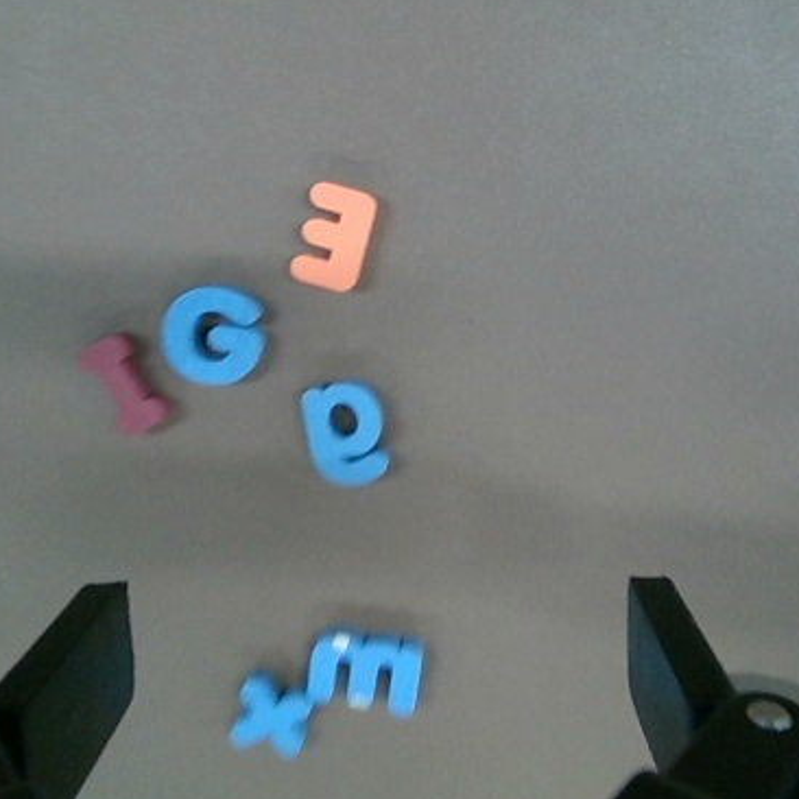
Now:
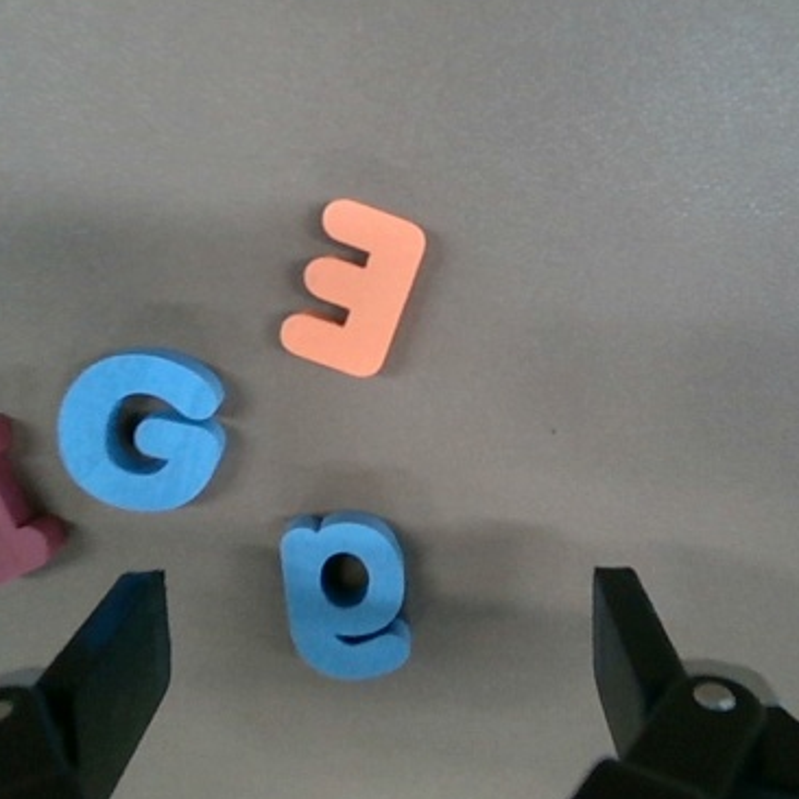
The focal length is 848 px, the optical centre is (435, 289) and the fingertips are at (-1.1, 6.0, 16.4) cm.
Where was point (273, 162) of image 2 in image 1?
[276, 155]
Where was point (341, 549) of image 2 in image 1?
[339, 401]
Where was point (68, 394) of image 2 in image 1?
[167, 315]
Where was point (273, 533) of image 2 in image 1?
[297, 394]
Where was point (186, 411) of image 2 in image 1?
[238, 321]
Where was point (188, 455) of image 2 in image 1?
[242, 347]
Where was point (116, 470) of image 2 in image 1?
[199, 360]
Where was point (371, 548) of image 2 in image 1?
[358, 400]
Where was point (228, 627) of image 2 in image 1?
[273, 458]
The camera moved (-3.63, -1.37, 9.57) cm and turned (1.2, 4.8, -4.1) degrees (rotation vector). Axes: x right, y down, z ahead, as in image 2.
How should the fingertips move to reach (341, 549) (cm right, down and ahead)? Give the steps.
Same point in image 1: (339, 401)
Lens distortion: small
Corrected for the turn = (339, 401) rotated by (-1.2, -4.8, 4.1) degrees = (257, 411)
Shift in y = 411 - 549 = -138 px
Pixels from centre = 411 - 289 = 122 px
Depth = (focal length * move down - pixels from centre * move ahead) / shift = (848 * (-1.37) - 122 * 9.57) / (-138) = (-1161.76 - 1167.54) / (-138) = -2329.3 / (-138) = 16.9 cm
Right of the camera = (x - centre x) * depth / focal length = (341 - 435) * 16.9 / 848 = -1.9 cm
Down from the camera = (y - centre y) * depth / focal length = (549 - 289) * 16.9 / 848 = 5.2 cm
Offset = (right, down, depth) - fingertips = (-1.9, 5.2, 16.9) - (-1.1, 6.0, 16.4) = (-0.8, -0.8, 0.5) cm
Between the fingers? maybe
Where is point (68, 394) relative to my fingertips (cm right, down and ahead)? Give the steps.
Same point in image 1: (167, 315)
Lens distortion: small
Corrected for the turn = (167, 315) rotated by (-1.2, -4.8, 4.1) degrees = (85, 311)
Shift in y = 311 - 394 = -83 px
Pixels from centre = 311 - 289 = 22 px
Depth = (focal length * move down - pixels from centre * move ahead) / shift = (848 * (-1.37) - 22 * 9.57) / (-83) = (-1161.76 - 210.54) / (-83) = -1372.3 / (-83) = 16.5 cm
Right of the camera = (x - centre x) * depth / focal length = (68 - 435) * 16.5 / 848 = -7.1 cm
Down from the camera = (y - centre y) * depth / focal length = (394 - 289) * 16.5 / 848 = 2.0 cm
Offset = (right, down, depth) - fingertips = (-7.1, 2.0, 16.5) - (-1.1, 6.0, 16.4) = (-6.0, -4.0, 0.1) cm
Between the fingers? no
